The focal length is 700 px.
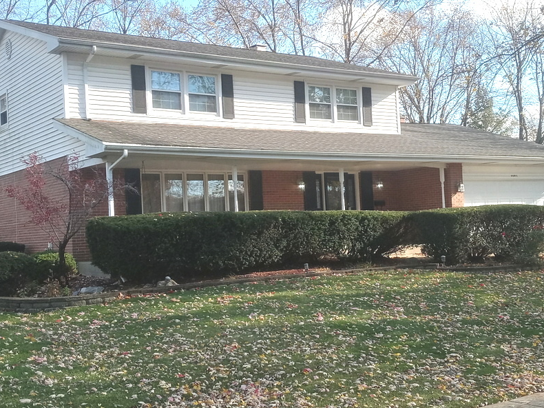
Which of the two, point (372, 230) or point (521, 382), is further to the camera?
point (372, 230)

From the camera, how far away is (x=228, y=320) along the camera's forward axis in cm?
1001

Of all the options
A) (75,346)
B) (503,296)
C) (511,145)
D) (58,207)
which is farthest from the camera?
(511,145)

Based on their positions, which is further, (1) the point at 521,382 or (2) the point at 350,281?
(2) the point at 350,281

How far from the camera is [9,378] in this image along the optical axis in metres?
7.26

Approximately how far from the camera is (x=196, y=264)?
13.9m

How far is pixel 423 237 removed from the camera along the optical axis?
53.9ft

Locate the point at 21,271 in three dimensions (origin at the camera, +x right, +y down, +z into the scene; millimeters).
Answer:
(-4642, 1259, 13161)

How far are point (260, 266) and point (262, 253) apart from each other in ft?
1.63

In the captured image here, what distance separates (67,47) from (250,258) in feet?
21.8

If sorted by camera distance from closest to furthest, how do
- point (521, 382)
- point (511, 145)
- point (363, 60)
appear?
point (521, 382) < point (511, 145) < point (363, 60)

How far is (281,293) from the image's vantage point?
12.2 meters

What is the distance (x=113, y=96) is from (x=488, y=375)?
41.0 feet

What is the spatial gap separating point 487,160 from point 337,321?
12870 mm

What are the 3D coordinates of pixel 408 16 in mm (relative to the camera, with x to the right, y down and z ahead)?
(5950, -8172, 30641)

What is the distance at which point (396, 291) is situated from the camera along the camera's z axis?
12.4 m

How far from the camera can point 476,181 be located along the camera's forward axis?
2176 centimetres

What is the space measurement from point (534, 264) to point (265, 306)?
7872 millimetres

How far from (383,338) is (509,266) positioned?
7946 mm

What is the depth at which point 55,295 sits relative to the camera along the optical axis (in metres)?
12.6

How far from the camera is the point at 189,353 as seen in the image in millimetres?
8233

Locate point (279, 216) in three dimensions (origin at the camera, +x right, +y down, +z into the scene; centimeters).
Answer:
(17, 27, 1497)

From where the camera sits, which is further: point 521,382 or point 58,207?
point 58,207
